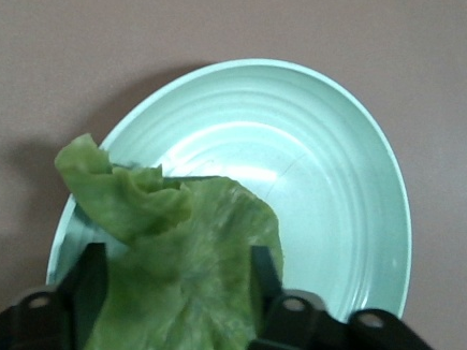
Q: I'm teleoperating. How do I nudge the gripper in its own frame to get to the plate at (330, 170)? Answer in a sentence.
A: It's 7.9 cm right, 2.9 cm up and 6.6 cm forward.
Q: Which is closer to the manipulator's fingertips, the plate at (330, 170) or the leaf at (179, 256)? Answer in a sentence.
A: The leaf is closer.
